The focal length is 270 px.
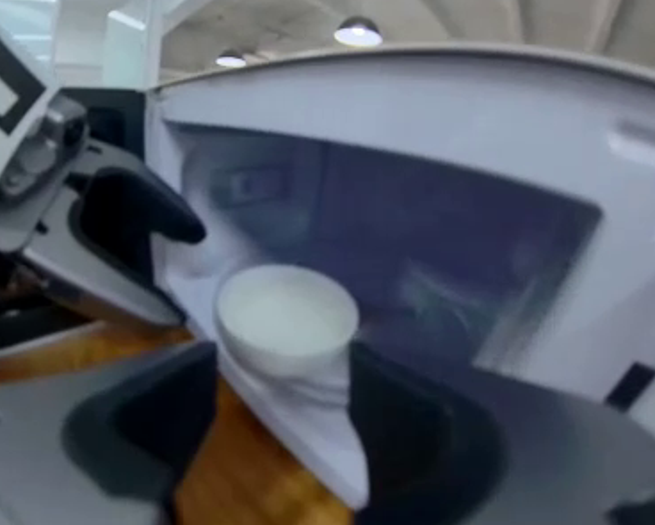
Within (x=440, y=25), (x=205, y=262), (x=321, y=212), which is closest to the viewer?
(x=205, y=262)

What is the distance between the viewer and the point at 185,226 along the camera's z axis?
0.598ft

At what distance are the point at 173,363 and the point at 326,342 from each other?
0.375 ft

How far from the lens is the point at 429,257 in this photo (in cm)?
36.6

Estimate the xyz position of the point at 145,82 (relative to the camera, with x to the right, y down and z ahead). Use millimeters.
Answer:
(-1799, -1785, 1899)

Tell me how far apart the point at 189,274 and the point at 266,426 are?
17.7 cm

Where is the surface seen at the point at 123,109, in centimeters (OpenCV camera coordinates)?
(-17.1, -12.7, 16.1)

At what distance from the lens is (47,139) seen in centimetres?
8.0

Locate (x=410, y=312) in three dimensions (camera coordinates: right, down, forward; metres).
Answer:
(0.092, 0.056, 0.302)

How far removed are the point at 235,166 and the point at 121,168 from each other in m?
0.169

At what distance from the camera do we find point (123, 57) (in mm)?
1691

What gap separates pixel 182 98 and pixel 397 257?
1.108 feet

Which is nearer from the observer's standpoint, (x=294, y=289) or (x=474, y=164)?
(x=474, y=164)

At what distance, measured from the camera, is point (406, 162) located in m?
0.339

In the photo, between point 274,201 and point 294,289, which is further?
point 274,201

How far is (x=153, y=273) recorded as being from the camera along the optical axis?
256mm

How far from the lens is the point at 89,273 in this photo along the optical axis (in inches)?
3.78

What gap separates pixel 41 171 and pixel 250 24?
18.212 ft

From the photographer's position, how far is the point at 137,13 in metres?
1.512

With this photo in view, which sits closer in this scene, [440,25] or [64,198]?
[64,198]

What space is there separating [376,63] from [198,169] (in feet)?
0.806

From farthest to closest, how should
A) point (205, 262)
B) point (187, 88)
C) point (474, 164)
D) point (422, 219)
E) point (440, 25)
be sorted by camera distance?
point (440, 25), point (422, 219), point (205, 262), point (187, 88), point (474, 164)

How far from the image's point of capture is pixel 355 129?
85 millimetres
